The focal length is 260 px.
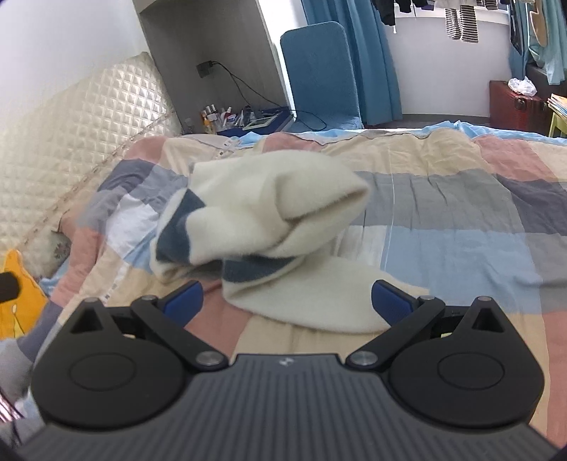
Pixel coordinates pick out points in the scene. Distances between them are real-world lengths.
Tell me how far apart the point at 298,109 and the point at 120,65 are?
95.4 centimetres

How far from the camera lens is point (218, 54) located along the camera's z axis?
123.9 cm

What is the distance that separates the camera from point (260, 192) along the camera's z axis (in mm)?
367

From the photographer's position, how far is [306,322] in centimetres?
32.2

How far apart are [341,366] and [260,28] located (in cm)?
146.7

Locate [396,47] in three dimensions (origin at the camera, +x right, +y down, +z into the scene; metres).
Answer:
(0.823, -1.323, 1.565)

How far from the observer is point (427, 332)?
7.0 cm

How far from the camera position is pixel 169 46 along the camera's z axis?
1.057 m

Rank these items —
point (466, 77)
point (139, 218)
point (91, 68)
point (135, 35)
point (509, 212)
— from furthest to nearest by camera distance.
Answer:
point (466, 77)
point (135, 35)
point (91, 68)
point (139, 218)
point (509, 212)

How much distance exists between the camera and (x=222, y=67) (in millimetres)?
1286

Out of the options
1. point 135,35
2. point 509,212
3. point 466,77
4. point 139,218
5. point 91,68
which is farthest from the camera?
point 466,77

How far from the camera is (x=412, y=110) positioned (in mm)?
1853

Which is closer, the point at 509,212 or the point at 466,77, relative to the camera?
the point at 509,212

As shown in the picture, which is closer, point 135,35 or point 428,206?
point 428,206

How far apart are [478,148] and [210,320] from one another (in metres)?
0.650

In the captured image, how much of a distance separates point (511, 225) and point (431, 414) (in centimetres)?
44.1

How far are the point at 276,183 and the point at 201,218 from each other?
0.518ft

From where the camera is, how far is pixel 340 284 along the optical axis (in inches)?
13.66

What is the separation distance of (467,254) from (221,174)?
445 millimetres

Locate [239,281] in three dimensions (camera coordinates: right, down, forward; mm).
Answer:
(-73, 89, 377)

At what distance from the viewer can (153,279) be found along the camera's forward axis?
46.5 centimetres

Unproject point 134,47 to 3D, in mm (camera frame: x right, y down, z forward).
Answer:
(-785, -882, 952)

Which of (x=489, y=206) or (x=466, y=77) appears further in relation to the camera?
(x=466, y=77)
